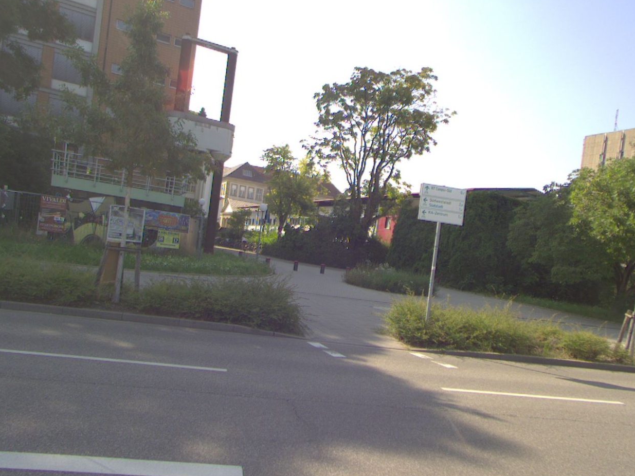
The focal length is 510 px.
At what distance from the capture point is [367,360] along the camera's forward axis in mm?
8251

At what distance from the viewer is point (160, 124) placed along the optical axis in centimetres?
947

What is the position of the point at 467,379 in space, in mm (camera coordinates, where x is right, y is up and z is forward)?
(2349, -2140, 7832)

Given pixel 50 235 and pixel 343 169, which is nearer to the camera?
pixel 50 235

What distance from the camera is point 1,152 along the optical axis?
66.3ft

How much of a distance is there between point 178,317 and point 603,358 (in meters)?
9.65

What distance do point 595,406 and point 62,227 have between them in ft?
56.3

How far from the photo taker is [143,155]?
31.7 feet

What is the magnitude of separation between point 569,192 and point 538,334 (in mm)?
14845

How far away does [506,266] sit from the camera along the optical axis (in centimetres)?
3007

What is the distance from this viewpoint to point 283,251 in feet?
153

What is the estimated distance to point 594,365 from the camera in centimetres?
1102

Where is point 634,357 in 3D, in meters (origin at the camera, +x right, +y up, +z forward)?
(7.49, -2.70, 11.78)

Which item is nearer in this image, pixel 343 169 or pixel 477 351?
pixel 477 351

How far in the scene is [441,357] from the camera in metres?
9.66

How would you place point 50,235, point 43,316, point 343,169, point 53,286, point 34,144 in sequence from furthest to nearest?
1. point 343,169
2. point 34,144
3. point 50,235
4. point 53,286
5. point 43,316

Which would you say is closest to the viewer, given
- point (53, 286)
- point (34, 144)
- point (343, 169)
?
point (53, 286)

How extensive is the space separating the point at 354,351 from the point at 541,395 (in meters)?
3.15

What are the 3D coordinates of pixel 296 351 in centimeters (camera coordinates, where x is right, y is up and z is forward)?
(-34, -181, 834)

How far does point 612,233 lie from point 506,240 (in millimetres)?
18146

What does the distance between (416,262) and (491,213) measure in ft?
21.8

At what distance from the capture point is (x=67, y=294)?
9.13 meters

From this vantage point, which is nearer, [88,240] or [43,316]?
[43,316]
